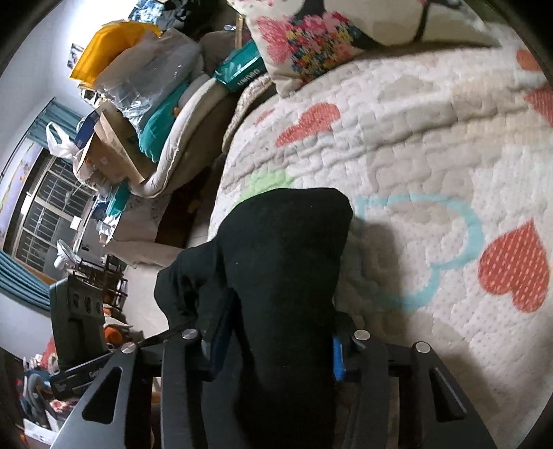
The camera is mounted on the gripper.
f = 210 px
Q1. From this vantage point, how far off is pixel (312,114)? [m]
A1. roughly 0.23m

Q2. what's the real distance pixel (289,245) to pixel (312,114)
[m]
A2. roughly 0.21m

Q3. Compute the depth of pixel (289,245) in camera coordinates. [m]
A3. roughly 0.11m

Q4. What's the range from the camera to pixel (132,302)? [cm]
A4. roughly 166cm

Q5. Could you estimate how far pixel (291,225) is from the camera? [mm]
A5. roughly 114mm

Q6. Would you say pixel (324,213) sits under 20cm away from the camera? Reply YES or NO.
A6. YES

